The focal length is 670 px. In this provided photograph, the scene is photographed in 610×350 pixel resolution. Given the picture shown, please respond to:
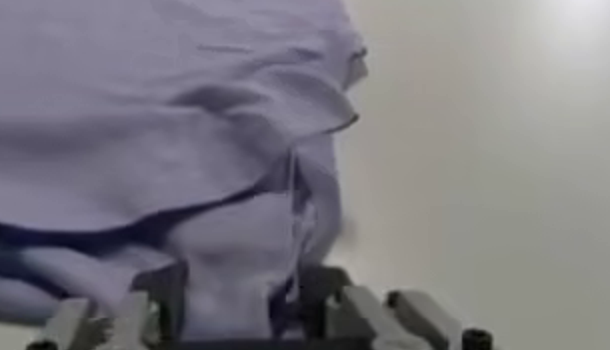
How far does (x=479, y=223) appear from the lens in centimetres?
26.1

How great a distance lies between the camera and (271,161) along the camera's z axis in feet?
0.888

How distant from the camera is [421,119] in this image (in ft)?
1.026

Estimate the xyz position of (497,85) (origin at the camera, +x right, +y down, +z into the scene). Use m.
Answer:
(0.095, -0.045, 0.338)

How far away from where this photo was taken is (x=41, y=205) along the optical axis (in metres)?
0.250

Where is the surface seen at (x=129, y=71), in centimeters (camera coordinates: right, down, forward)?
(-9.0, -5.3, 33.1)

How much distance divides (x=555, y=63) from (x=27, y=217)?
10.69 inches

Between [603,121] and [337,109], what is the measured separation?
0.406ft

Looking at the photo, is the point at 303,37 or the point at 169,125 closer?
the point at 169,125

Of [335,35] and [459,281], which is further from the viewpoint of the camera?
[335,35]

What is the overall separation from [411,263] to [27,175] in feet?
0.517

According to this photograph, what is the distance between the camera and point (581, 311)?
0.753ft

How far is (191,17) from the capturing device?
0.377 metres

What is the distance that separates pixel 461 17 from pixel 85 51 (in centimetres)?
21.4

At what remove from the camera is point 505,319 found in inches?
8.89

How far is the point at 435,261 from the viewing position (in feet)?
0.803

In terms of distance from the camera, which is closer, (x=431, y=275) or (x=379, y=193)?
(x=431, y=275)

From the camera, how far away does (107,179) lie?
0.869 ft

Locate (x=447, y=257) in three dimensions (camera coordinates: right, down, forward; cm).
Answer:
(5.2, 3.0, 24.7)

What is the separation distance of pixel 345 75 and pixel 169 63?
90 mm

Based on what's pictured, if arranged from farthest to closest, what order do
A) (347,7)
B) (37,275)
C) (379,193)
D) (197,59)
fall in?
(347,7), (197,59), (379,193), (37,275)

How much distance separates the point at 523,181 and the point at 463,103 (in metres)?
0.058

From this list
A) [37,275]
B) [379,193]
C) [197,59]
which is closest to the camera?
[37,275]
